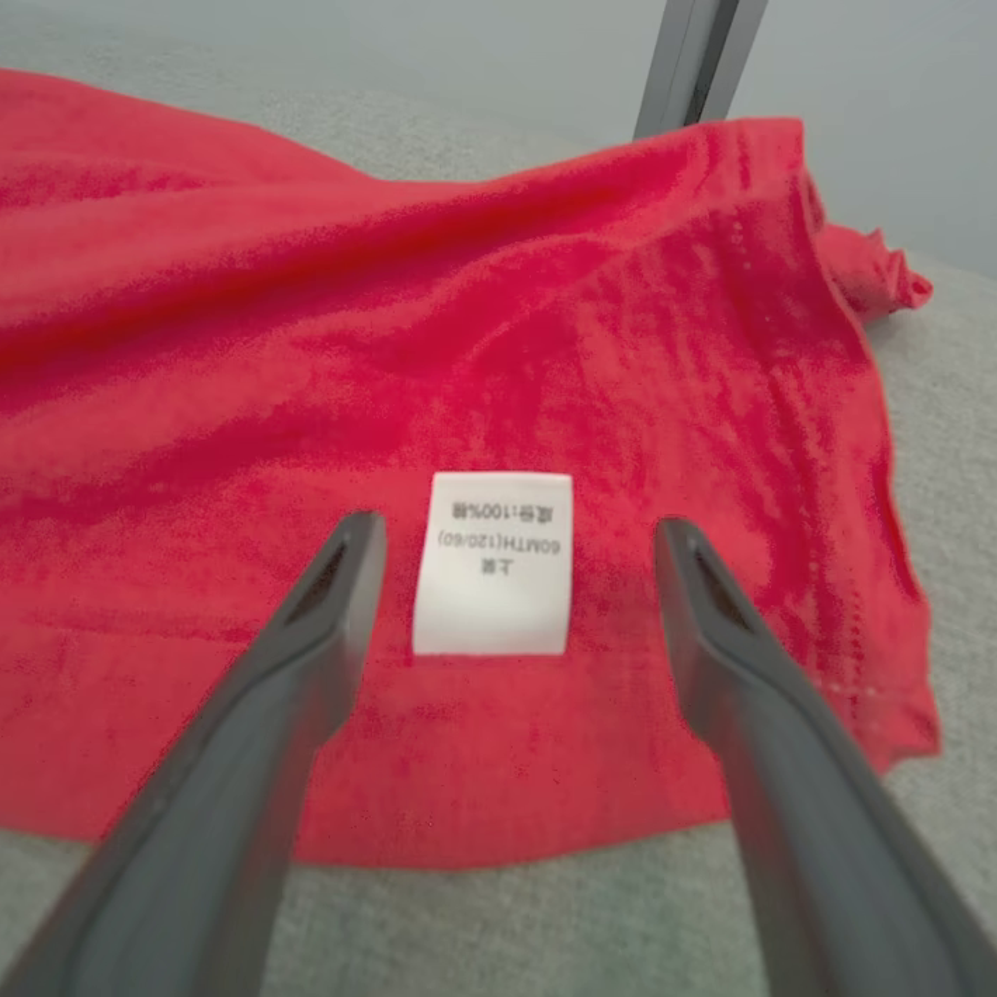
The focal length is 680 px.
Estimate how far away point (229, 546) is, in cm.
11.9
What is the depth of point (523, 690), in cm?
11.2
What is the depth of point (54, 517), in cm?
11.6
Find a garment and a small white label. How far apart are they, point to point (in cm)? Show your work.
Garment: pixel (58, 341), depth ≈ 12.5 cm
Small white label: pixel (482, 500), depth ≈ 11.7 cm
Difference across the image ≈ 8.4 cm
Depth difference = 12.5 - 11.7 = 0.8 cm
Straight-line distance = sqrt(difference across the image^2 + depth difference^2) = sqrt(8.4^2 + 0.8^2) = 8.4 cm
